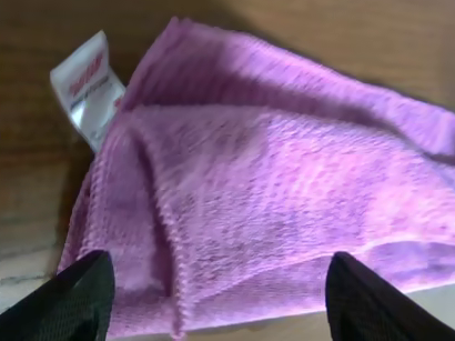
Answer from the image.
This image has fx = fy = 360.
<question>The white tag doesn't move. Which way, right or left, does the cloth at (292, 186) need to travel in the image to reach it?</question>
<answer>Left.</answer>
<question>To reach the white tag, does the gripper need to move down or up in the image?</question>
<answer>Up.</answer>
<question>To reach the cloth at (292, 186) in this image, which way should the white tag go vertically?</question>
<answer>Down.</answer>
